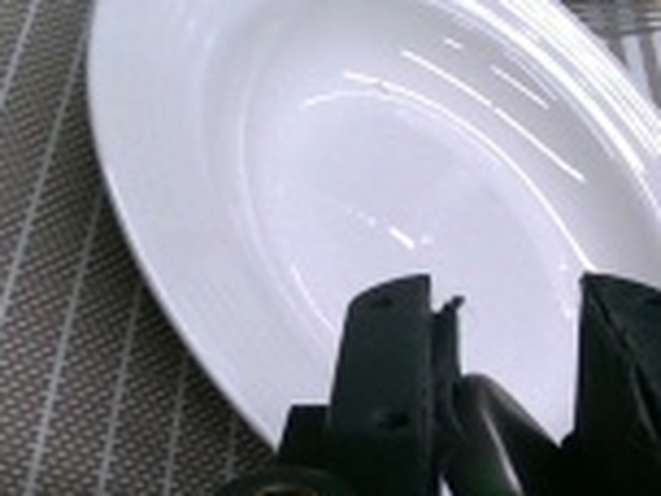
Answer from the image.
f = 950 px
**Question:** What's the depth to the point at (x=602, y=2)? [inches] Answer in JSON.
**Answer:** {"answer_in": 16.5}

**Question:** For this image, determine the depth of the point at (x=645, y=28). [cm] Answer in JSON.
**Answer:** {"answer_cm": 43.6}

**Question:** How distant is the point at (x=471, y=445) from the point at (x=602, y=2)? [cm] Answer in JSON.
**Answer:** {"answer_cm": 37.1}

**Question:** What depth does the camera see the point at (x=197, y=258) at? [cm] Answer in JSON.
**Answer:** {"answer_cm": 18.1}

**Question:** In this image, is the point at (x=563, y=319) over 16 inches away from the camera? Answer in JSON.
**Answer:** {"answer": false}

